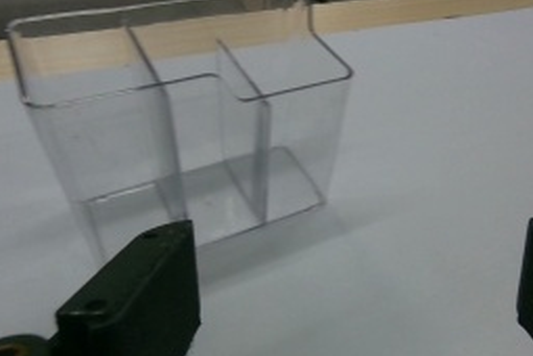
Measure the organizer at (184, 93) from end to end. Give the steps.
Physical span ≈ 12.8 cm
Opposite edges: (42, 144), (348, 89)
Span in pixels = √((348 − 42)² + (144 − 89)²) = 311 px
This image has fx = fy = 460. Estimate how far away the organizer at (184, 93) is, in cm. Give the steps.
Distance = focal length × physical span / span in pixels = 460 × 12.8 / 311 = 18.9 cm
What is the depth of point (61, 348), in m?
0.064
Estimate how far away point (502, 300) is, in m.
0.238
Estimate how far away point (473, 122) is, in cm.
34.1
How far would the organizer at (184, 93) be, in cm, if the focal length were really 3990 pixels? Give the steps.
Distance = focal length × physical span / span in pixels = 3990 × 12.8 / 311 = 164.2 cm
